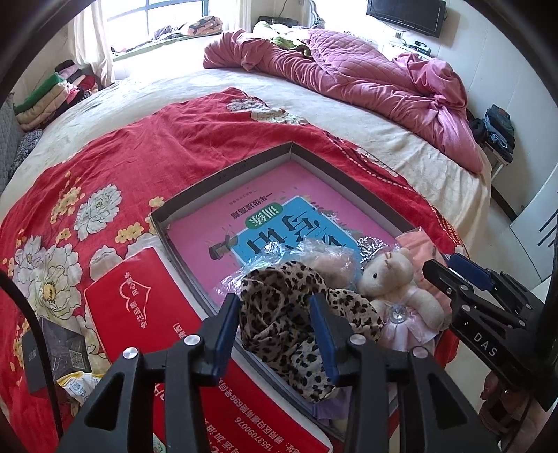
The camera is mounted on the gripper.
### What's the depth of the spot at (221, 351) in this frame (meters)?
approx. 0.073 m

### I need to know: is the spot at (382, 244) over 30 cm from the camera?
nope

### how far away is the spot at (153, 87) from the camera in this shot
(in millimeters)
approx. 627 mm

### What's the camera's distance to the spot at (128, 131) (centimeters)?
approx. 37.0 cm

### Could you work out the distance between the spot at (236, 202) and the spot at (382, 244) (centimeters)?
approx. 17.4 cm

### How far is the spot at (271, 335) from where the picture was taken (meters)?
approx. 0.124 m

